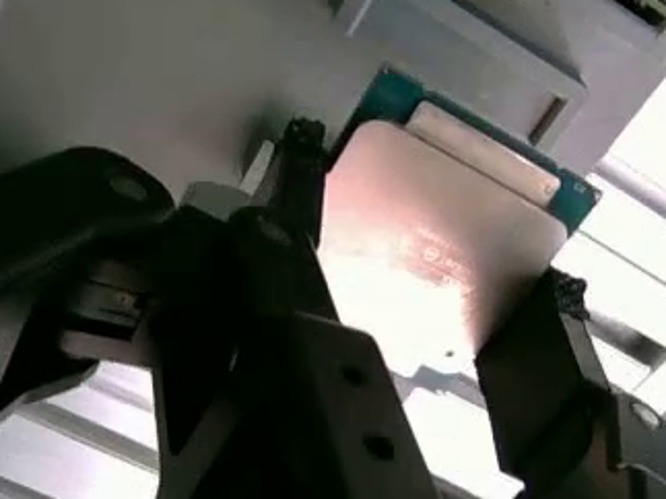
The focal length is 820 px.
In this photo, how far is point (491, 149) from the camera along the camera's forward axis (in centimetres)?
13.7

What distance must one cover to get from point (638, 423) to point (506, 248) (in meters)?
0.039

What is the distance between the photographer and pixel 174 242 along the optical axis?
0.109 meters

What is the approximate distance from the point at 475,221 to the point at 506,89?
0.058 m

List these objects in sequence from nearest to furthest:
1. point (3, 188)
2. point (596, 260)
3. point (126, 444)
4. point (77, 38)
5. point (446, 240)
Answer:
1. point (3, 188)
2. point (446, 240)
3. point (77, 38)
4. point (596, 260)
5. point (126, 444)

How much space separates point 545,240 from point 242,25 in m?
0.091

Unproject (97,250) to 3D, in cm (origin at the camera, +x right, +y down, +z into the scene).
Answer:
(-2.8, 0.0, 10.0)

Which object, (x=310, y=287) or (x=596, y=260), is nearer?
(x=310, y=287)

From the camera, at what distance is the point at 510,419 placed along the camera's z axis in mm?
138

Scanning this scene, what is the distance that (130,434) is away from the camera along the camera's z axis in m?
0.264

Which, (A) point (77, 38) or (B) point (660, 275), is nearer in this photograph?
(A) point (77, 38)

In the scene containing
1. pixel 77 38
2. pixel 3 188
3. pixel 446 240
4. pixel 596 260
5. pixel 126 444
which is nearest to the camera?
pixel 3 188

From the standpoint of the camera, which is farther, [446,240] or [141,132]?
[141,132]

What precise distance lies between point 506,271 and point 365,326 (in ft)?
0.089

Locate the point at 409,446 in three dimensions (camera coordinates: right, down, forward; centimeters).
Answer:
(0.8, 1.9, 8.0)

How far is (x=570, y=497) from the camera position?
0.107m

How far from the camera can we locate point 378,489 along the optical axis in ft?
0.235

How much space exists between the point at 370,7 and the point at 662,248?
0.107 metres

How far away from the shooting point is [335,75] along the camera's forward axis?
0.195 metres

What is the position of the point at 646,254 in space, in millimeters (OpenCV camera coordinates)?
(87, 1, 224)

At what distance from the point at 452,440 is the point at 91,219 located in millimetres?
185

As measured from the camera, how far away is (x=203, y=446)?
0.095m

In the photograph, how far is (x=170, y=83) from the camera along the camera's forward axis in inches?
7.82
